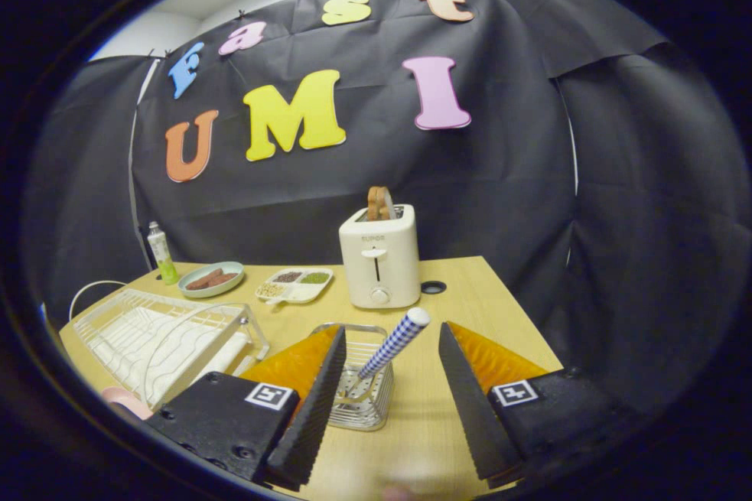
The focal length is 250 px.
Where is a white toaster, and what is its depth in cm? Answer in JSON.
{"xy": [380, 251], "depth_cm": 36.2}
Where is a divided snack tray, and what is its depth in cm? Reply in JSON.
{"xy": [284, 287], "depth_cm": 48.7}
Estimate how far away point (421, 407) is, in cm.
17.6
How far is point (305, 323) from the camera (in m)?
0.35
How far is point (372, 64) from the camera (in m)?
0.60
